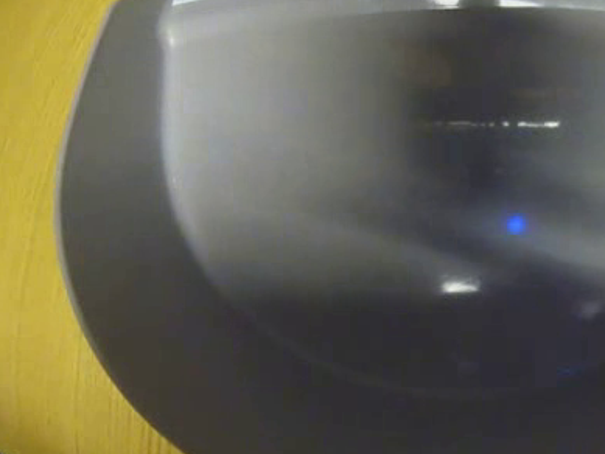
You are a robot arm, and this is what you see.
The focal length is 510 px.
- distance pixel [465, 162] to the dustpan near [458, 195]: 1 cm
- more remote of pixel [257, 335] and pixel [534, 240]: pixel [257, 335]
- distance camera to pixel [300, 202]: 14 cm
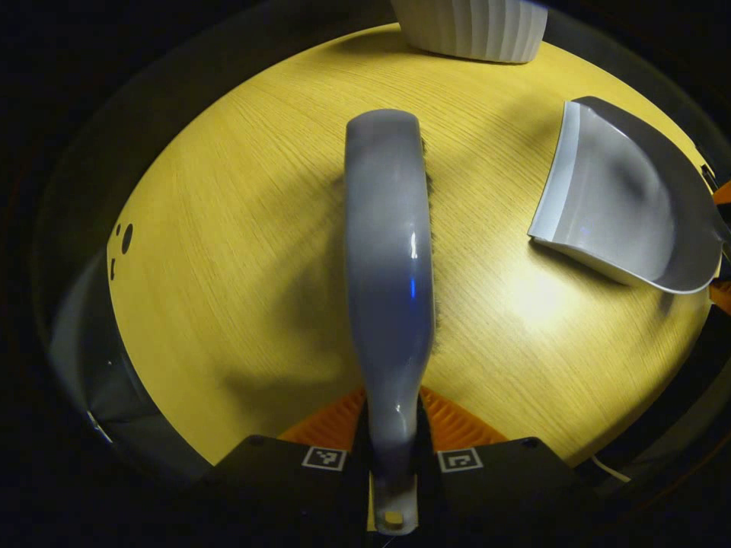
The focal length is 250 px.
- distance pixel [498, 167] to pixel [444, 173]: 4 cm
- more remote of pixel [444, 173] and pixel [270, 262]: pixel [270, 262]
- distance camera to pixel [568, 351]: 12 cm
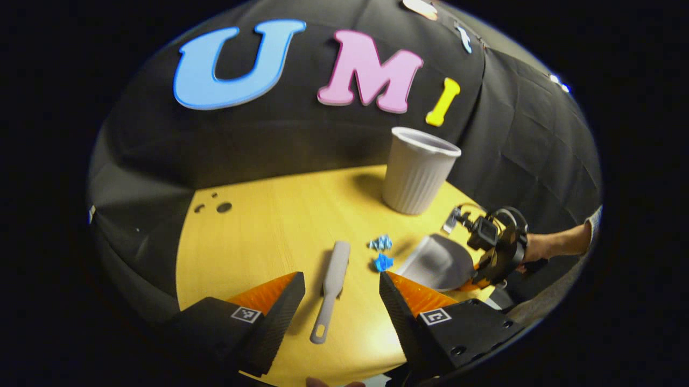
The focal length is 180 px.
- distance pixel [436, 210] to the broom near [332, 285]: 52 cm
- more remote of pixel [436, 210] and the broom near [332, 285]: pixel [436, 210]
- distance camera to pixel [421, 137]: 56 cm
